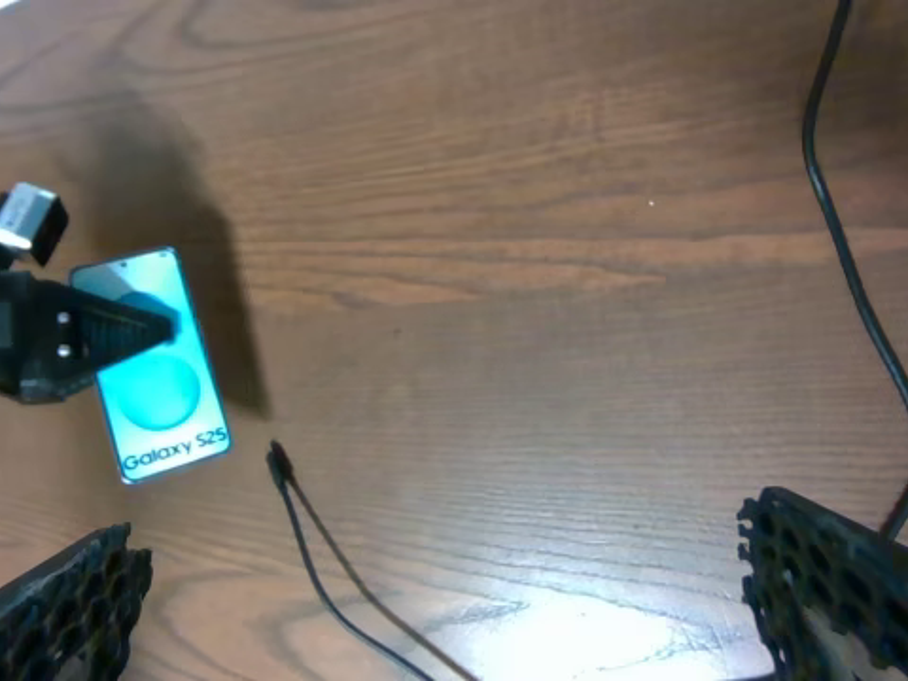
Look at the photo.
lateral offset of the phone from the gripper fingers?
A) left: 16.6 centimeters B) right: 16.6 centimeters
A)
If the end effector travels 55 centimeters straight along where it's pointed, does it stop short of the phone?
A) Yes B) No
B)
